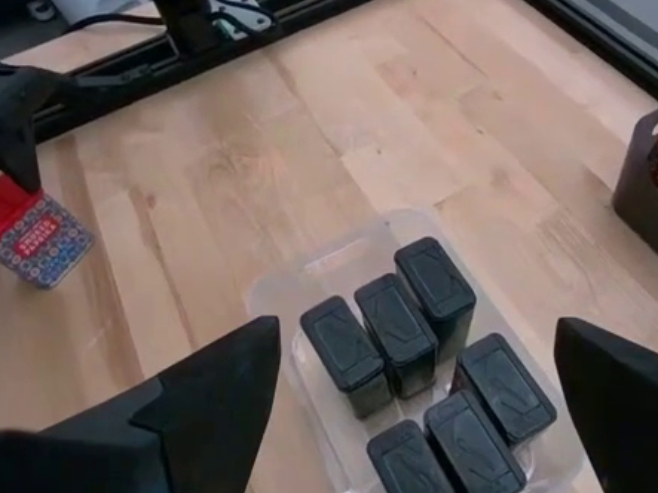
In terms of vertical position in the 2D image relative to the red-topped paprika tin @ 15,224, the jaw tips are further down.
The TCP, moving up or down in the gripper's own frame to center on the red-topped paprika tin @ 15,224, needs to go 2.3in down.
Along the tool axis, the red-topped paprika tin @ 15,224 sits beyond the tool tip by 10.5in.
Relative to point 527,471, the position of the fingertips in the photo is higher.
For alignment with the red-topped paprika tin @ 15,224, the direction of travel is left.
